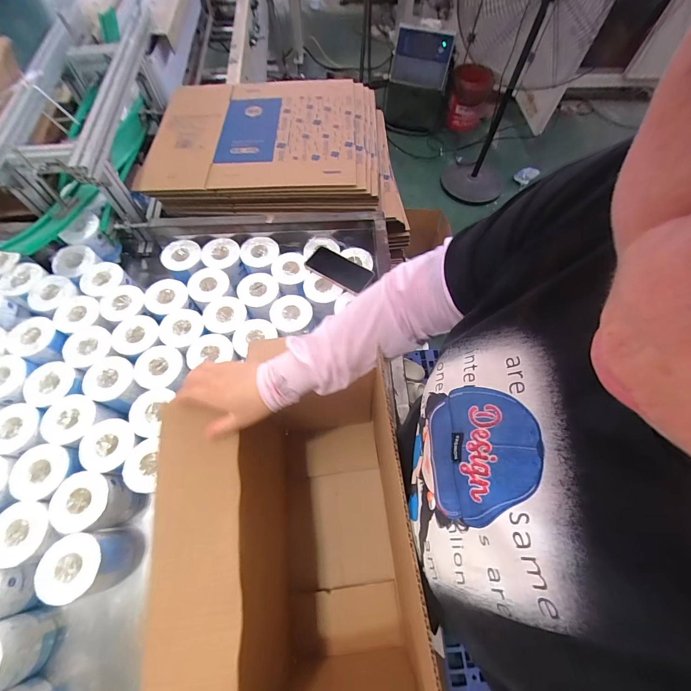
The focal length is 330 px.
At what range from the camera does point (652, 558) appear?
0.134 m

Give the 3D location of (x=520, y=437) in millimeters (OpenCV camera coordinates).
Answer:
(111, 58, 209)

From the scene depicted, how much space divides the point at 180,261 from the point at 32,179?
0.366m

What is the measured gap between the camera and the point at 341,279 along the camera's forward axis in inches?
32.52

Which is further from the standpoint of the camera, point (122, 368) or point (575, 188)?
point (122, 368)

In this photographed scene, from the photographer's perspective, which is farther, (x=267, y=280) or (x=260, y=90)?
(x=260, y=90)

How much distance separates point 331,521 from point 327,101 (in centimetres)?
126.8

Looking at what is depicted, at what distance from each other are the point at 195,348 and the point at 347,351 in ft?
1.549

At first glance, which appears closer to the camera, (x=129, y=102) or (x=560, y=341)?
(x=560, y=341)

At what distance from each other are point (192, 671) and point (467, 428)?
39.1 centimetres

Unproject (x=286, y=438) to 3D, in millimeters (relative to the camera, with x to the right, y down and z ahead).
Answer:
(-131, 206, 731)

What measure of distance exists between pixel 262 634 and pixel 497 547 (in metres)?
0.619

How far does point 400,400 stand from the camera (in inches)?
24.95

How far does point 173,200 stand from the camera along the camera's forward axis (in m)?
0.904

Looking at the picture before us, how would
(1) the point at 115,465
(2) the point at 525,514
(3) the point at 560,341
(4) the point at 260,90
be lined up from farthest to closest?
(4) the point at 260,90
(1) the point at 115,465
(3) the point at 560,341
(2) the point at 525,514

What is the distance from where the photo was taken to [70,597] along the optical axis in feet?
1.749

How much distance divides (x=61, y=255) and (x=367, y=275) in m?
0.777

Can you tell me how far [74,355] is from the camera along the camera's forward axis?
71.3 cm

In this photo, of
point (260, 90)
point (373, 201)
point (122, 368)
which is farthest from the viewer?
point (260, 90)

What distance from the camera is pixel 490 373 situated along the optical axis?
247 mm

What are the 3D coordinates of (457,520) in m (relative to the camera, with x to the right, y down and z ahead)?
(0.076, 0.118, 0.222)

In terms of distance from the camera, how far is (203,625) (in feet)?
1.175

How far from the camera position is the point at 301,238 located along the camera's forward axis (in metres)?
0.905
